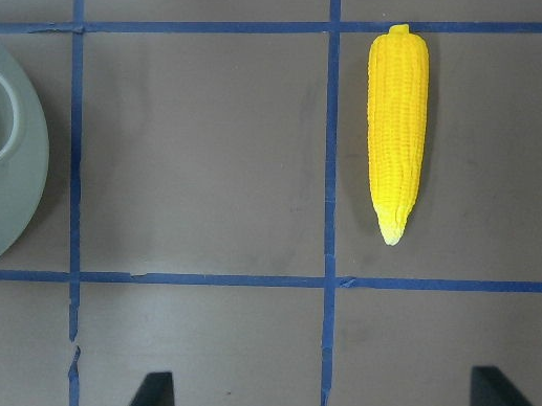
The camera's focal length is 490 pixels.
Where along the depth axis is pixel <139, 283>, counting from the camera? About 46.5 centimetres.
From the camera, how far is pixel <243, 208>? About 45.6 centimetres.
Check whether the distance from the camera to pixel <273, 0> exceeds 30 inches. Nope.
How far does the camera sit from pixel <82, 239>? About 46.7 centimetres.
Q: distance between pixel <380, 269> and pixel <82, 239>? About 28.2 centimetres.
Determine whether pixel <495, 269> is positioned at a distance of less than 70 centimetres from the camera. Yep.
